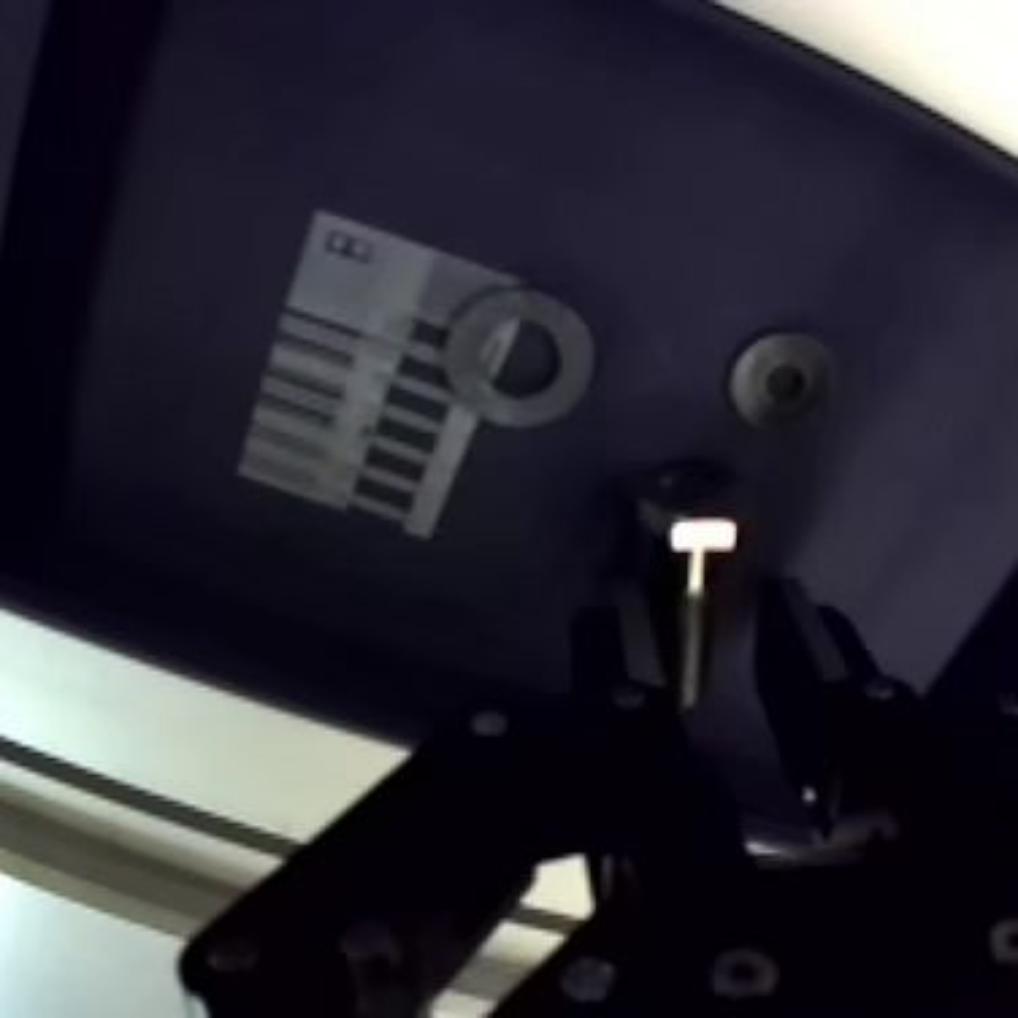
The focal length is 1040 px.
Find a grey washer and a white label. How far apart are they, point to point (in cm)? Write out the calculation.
Grey washer: pixel (521, 347), depth ≈ 16.3 cm
White label: pixel (347, 407), depth ≈ 17.0 cm
Difference across the image ≈ 3.0 cm
Depth difference = 17.0 - 16.3 = 0.7 cm
Total distance = √(difference across the image² + depth difference²) = √(3.0² + 0.7²) = 3.1 cm
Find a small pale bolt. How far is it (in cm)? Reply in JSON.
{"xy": [697, 575], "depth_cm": 16.9}
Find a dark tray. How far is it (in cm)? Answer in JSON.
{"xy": [33, 326], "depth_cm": 15.1}
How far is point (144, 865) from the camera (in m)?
0.24
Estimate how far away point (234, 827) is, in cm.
23.7
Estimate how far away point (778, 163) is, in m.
0.15
